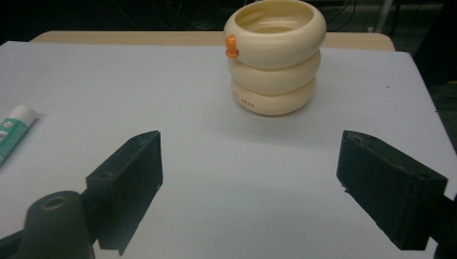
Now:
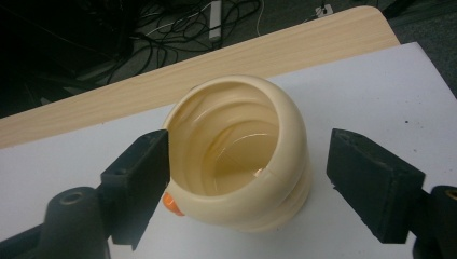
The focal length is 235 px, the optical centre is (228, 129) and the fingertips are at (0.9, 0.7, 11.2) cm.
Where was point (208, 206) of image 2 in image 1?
[254, 39]
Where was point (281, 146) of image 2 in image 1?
[313, 23]
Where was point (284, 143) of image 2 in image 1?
[315, 23]
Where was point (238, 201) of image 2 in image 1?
[279, 38]
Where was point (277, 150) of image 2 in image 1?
[310, 24]
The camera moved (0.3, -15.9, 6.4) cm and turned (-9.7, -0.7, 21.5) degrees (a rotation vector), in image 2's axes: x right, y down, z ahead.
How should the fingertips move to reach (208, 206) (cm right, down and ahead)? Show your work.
Match in image 1: (254, 39)
Lens distortion: small
Without the rotation = (254, 39) rotated by (9.7, 0.7, -21.5) degrees = (214, -14)
Parallax in y = -14 - 206 = -220 px
Pixels from centre = -14 - 129 = -143 px
Depth = (focal length · move down - pixels from centre · move ahead) / parallax = (235 · (-15.9) - (-143) · 6.4) / (-220) = (-3736.5 - (-915.2)) / (-220) = -2821.3 / (-220) = 12.8 cm
Right of the camera = (x - centre x) · depth / focal length = (208 - 228) · 12.8 / 235 = -1.1 cm
Down from the camera = (y - centre y) · depth / focal length = (206 - 129) · 12.8 / 235 = 4.2 cm
From the fingertips = (right, down, depth) - fingertips = (-1.1, 4.2, 12.8) - (0.9, 0.7, 11.2) = (-2.0, 3.5, 1.6) cm
Between the fingers? no
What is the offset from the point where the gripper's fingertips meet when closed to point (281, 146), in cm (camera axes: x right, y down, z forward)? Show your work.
Match in image 1: (313, 23)
Lens distortion: small
Without the rotation = (313, 23) rotated by (9.7, 0.7, -21.5) degrees = (268, -57)
Parallax in y = -57 - 146 = -203 px
Pixels from centre = -57 - 129 = -186 px
Depth = (focal length · move down - pixels from centre · move ahead) / parallax = (235 · (-15.9) - (-186) · 6.4) / (-203) = (-3736.5 - (-1190.4)) / (-203) = -2546.1 / (-203) = 12.5 cm
Right of the camera = (x - centre x) · depth / focal length = (281 - 228) · 12.5 / 235 = 2.8 cm
Down from the camera = (y - centre y) · depth / focal length = (146 - 129) · 12.5 / 235 = 0.9 cm
From the fingertips = (right, down, depth) - fingertips = (2.8, 0.9, 12.5) - (0.9, 0.7, 11.2) = (1.9, 0.2, 1.3) cm
Between the fingers? maybe
